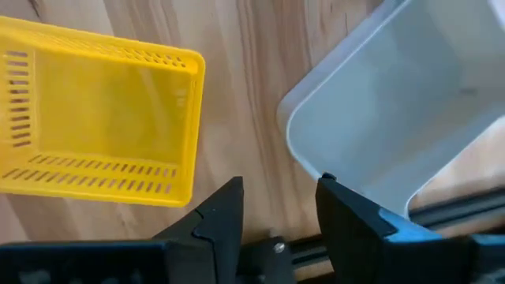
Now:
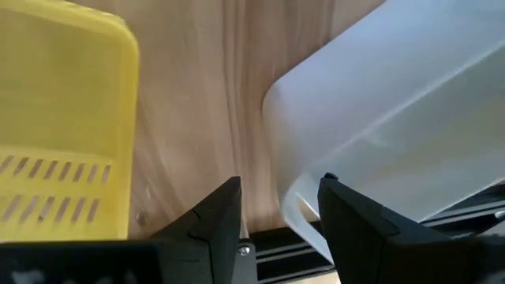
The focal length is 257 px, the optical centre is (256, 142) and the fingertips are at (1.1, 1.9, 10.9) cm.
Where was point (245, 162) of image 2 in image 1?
[270, 166]
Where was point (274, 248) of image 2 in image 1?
[309, 249]
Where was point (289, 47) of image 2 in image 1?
[287, 75]
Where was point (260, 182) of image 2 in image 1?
[285, 188]
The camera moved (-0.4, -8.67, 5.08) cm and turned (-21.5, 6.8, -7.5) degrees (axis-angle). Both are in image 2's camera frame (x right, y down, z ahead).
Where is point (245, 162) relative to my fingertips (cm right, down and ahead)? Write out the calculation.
In image 1: (270, 166)
Lens distortion: small
Without the rotation = (270, 166) rotated by (21.5, -6.8, 7.5) degrees = (242, 67)
Disparity in y = 67 - 162 = -95 px
Pixels from centre = 67 - 142 = -75 px
Depth = (focal length * move down - pixels from centre * move ahead) / disparity = (257 * (-8.67) - (-75) * 5.08) / (-95) = (-2228.19 - (-381)) / (-95) = -1847.19 / (-95) = 19.4 cm
Right of the camera = (x - centre x) * depth / focal length = (245 - 256) * 19.4 / 257 = -0.8 cm
Down from the camera = (y - centre y) * depth / focal length = (162 - 142) * 19.4 / 257 = 1.5 cm
From the fingertips = (right, down, depth) - fingertips = (-0.8, 1.5, 19.4) - (1.1, 1.9, 10.9) = (-1.9, -0.4, 8.5) cm
Between the fingers? no
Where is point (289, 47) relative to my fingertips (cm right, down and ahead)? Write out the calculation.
In image 1: (287, 75)
Lens distortion: small
Without the rotation = (287, 75) rotated by (21.5, -6.8, 7.5) degrees = (276, -40)
Disparity in y = -40 - 47 = -87 px
Pixels from centre = -40 - 142 = -182 px
Depth = (focal length * move down - pixels from centre * move ahead) / disparity = (257 * (-8.67) - (-182) * 5.08) / (-87) = (-2228.19 - (-924.56)) / (-87) = -1303.63 / (-87) = 15.0 cm
Right of the camera = (x - centre x) * depth / focal length = (289 - 256) * 15.0 / 257 = 1.9 cm
Down from the camera = (y - centre y) * depth / focal length = (47 - 142) * 15.0 / 257 = -5.5 cm
From the fingertips = (right, down, depth) - fingertips = (1.9, -5.5, 15.0) - (1.1, 1.9, 10.9) = (0.8, -7.4, 4.1) cm
Between the fingers? no
